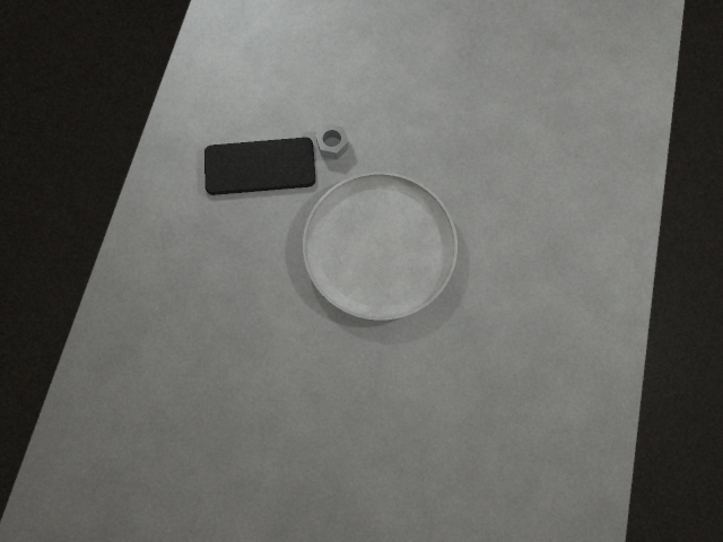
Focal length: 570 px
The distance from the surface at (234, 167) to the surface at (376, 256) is 223 mm.
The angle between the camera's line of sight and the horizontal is 75 degrees.
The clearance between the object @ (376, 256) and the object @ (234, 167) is 26 mm.
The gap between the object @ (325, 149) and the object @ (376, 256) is 37 mm.
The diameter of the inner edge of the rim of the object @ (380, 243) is 188 mm.
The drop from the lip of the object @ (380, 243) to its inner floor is 12 mm.
